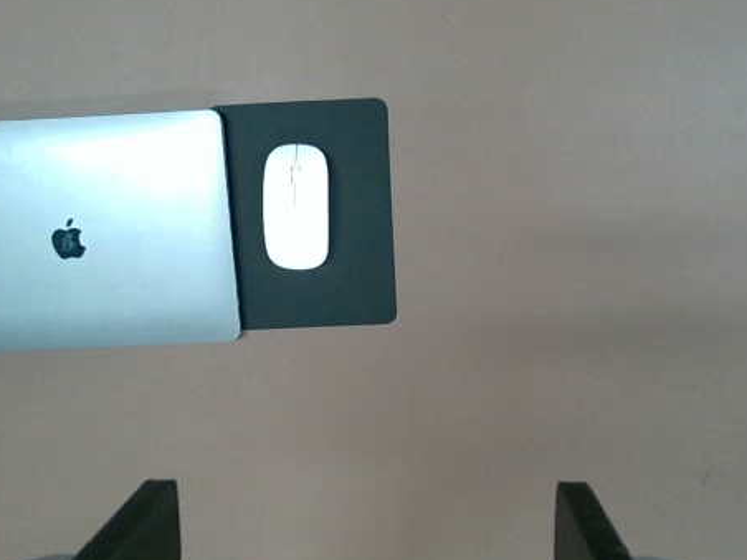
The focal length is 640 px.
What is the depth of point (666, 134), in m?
0.583
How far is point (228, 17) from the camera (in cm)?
56.3
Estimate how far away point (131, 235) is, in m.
0.583
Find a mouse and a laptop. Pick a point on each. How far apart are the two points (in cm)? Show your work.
Mouse: pixel (296, 204), depth ≈ 57.7 cm
Laptop: pixel (63, 228), depth ≈ 58.1 cm
Difference in the image plane ≈ 21.5 cm
Depth difference = 58.1 - 57.7 = 0.4 cm
Straight-line distance = sqrt(difference in the image plane^2 + depth difference^2) = sqrt(21.5^2 + 0.4^2) = 21.5 cm
